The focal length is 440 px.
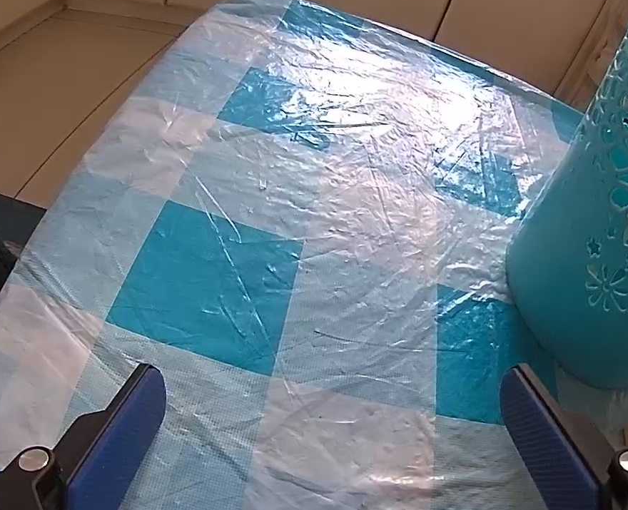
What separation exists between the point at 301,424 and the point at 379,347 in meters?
0.039

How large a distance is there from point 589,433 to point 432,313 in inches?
3.50

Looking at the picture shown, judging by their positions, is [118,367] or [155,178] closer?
[118,367]

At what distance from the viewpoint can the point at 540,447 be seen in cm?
8.2

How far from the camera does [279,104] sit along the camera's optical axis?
0.705 ft

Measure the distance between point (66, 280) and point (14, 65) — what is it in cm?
112.8

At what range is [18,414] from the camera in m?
0.099

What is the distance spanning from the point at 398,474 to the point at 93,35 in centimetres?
129.1

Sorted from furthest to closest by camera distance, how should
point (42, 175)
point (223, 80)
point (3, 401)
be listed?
1. point (42, 175)
2. point (223, 80)
3. point (3, 401)

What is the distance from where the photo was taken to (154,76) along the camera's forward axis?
8.12 inches

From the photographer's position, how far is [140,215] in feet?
0.504

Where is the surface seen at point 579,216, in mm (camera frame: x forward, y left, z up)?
(136, -94, 13)

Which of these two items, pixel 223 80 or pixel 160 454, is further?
pixel 223 80

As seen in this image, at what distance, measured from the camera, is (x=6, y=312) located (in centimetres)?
11.6

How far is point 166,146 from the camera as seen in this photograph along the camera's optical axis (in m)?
0.178

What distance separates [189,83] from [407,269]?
0.144 m

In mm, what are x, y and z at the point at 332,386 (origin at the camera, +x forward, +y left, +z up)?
(133, -6, -41)

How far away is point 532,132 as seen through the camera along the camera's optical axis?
0.275m

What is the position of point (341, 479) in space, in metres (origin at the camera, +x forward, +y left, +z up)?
(0.114, -0.007, -0.065)

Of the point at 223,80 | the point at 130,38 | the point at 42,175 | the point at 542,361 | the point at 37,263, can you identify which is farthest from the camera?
the point at 130,38

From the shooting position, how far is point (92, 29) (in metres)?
1.024

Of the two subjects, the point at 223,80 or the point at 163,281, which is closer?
the point at 163,281

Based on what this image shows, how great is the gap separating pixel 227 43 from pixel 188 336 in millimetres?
190
